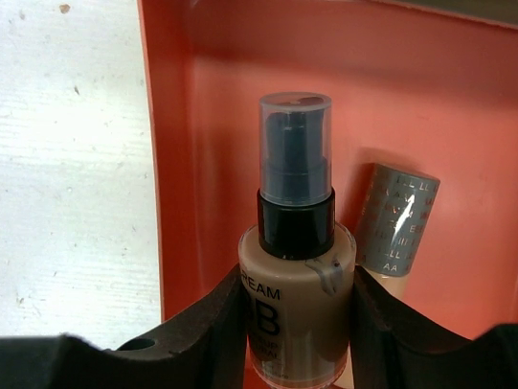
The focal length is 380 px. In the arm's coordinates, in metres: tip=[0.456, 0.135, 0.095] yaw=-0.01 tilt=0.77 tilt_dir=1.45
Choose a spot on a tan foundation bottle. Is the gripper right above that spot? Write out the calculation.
Tan foundation bottle: at (298, 255)
Going straight down, the gripper lands at: (296, 274)
Gap right in the picture ≈ -0.003 m
Gap up in the picture ≈ 0.015 m
Picture right, in the arm's axes = (cos(yaw), sin(yaw)) = (cos(-0.01), sin(-0.01)) = (1.000, -0.010)
Picture up, in the arm's axes = (-sin(yaw), cos(yaw)) = (0.010, 1.000)
Move = gap right * picture right + gap up * picture up = -0.003 * (1.000, -0.010) + 0.015 * (0.010, 1.000) = (-0.003, 0.015) m
New position = tip + move = (0.456, 0.135) + (-0.003, 0.015) = (0.453, 0.150) m
Length of the move = sqrt((-0.003)^2 + 0.015^2) = 0.015 m
Lined up (within 0.02 m)? 0.015 < 0.02, so yes
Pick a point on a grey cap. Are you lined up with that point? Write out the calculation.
Grey cap: at (399, 198)
Going straight down, the gripper lands at: (296, 274)
Gap right in the picture ≈ 0.047 m
Gap up in the picture ≈ 0.028 m
Picture right, in the arm's axes = (cos(yaw), sin(yaw)) = (cos(-0.01), sin(-0.01)) = (1.000, -0.010)
Picture up, in the arm's axes = (-sin(yaw), cos(yaw)) = (0.010, 1.000)
Move = gap right * picture right + gap up * picture up = 0.047 * (1.000, -0.010) + 0.028 * (0.010, 1.000) = (0.047, 0.028) m
New position = tip + move = (0.456, 0.135) + (0.047, 0.028) = (0.503, 0.163) m
Length of the move = sqrt(0.047^2 + 0.028^2) = 0.055 m
Lined up (within 0.02 m)? 0.055 >= 0.02, so no
